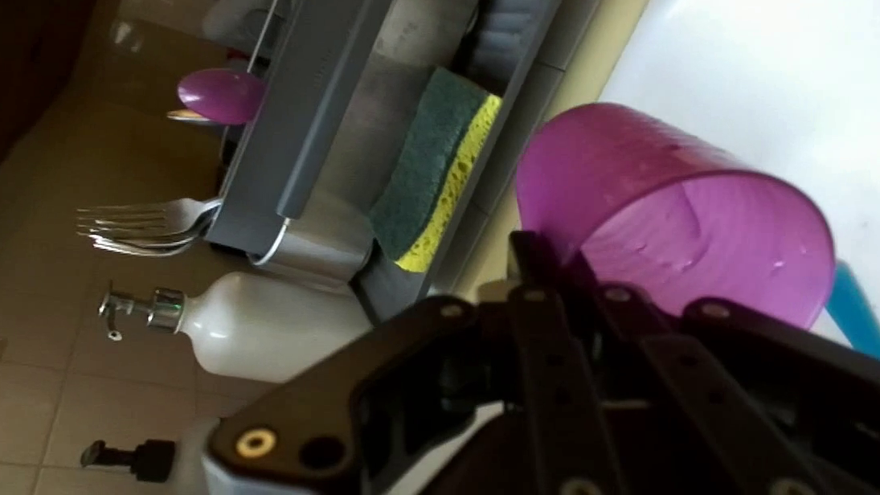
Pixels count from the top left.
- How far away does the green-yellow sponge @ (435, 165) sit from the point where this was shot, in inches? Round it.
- 14 in
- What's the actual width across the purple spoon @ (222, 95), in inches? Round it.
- 2 in
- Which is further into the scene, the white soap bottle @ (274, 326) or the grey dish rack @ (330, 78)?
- the white soap bottle
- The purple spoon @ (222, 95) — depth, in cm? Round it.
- 35 cm
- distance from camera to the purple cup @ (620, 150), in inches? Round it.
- 6 in
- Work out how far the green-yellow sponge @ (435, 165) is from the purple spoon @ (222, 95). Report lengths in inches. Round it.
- 5 in
